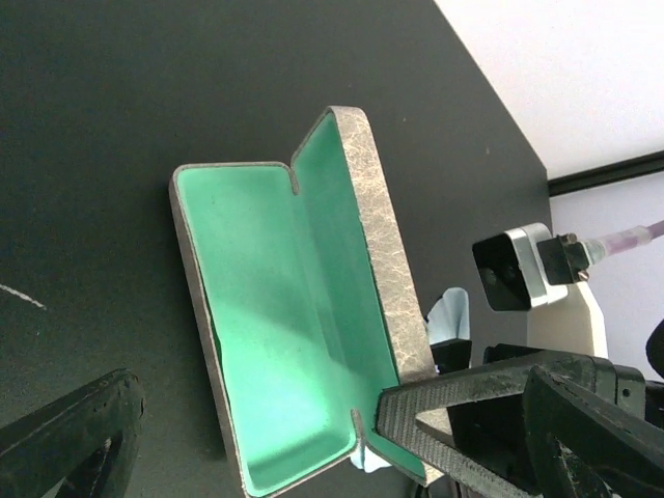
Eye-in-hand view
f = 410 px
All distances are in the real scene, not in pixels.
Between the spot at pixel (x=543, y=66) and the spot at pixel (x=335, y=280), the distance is 595 mm.
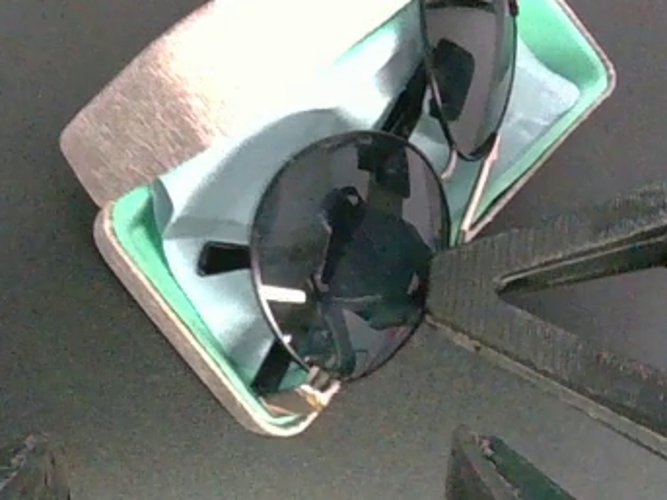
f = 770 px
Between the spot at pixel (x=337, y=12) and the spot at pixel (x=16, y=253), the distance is 94 mm.
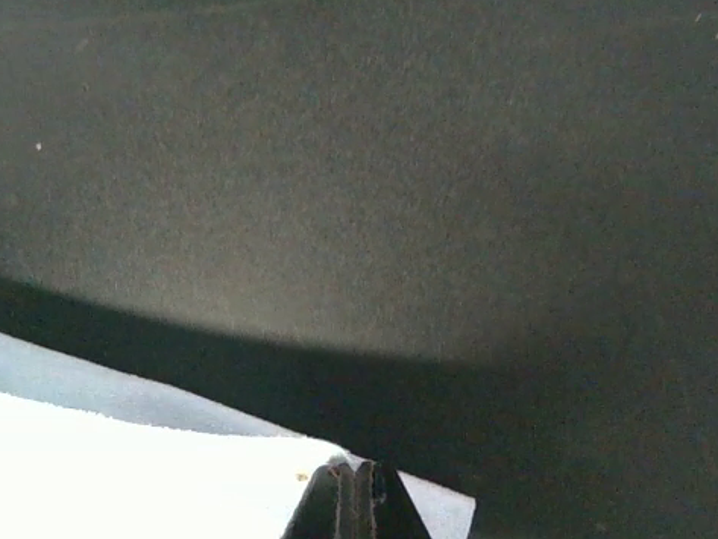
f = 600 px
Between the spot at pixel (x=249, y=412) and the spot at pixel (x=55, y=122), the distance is 76 mm.
